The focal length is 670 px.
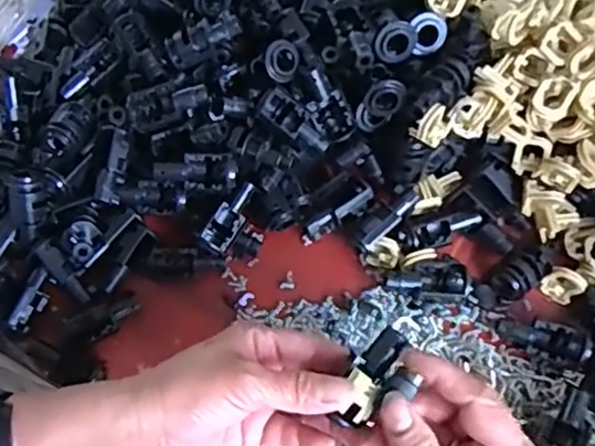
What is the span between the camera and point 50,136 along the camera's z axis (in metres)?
0.435

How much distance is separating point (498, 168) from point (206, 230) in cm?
20.4

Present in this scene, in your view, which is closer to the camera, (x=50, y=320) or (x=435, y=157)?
(x=50, y=320)

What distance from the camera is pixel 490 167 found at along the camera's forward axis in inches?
19.26

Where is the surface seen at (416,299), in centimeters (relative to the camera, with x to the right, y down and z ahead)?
(7.8, 5.2, 46.5)

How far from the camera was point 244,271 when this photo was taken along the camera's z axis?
468 millimetres

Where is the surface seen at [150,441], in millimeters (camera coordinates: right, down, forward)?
(-70, 105, 310)

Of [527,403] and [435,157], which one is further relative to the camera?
[435,157]

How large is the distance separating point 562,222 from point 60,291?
343 mm

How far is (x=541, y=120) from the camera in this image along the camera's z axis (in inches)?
18.69

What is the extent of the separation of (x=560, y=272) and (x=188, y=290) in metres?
0.251

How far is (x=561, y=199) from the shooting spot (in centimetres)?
47.4

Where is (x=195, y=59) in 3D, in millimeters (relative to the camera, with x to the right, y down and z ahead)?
(-70, -112, 458)

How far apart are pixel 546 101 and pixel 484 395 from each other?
242 millimetres

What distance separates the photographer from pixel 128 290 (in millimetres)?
442

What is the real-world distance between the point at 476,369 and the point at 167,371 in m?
0.223

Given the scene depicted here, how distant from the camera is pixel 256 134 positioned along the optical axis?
1.463 feet

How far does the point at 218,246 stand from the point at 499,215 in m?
0.201

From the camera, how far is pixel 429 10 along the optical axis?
0.456 meters

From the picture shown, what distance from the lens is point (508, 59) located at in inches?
18.18
